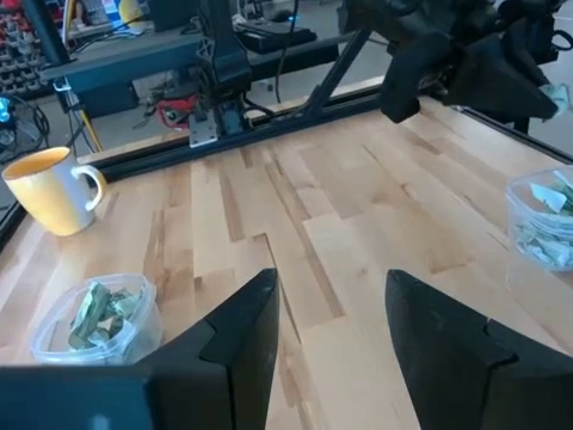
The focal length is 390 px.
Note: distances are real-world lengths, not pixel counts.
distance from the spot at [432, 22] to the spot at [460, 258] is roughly 208 mm
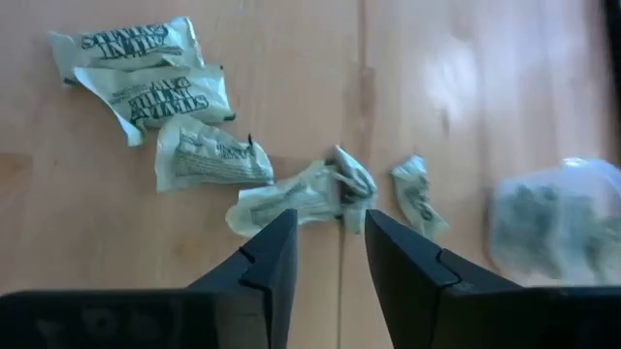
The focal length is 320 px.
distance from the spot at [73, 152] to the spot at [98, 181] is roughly 14 mm
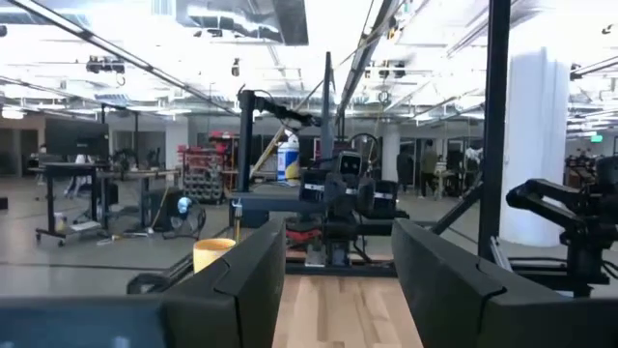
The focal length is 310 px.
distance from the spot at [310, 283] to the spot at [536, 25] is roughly 3481 mm
